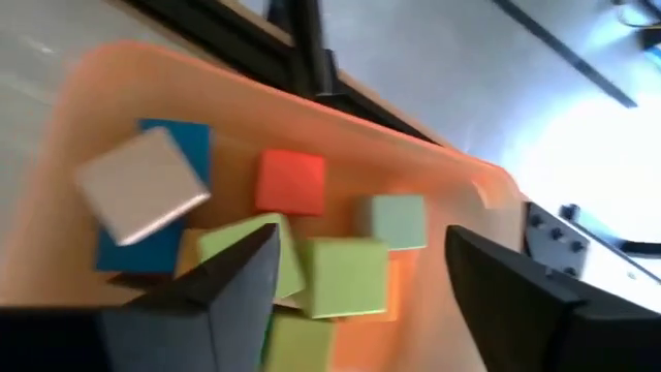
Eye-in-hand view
gripper-frame in-plane end effector move to the green block at pixel 345,262: 0 centimetres left / 3 centimetres down
required gripper move to reach the red block at pixel 292,171: 3 centimetres left / 0 centimetres up / 6 centimetres forward
lateral correction for the yellow-green block at pixel 300,352: Left
the yellow-green block at pixel 300,352 above/below tool axis (wrist cam): 6 centimetres down
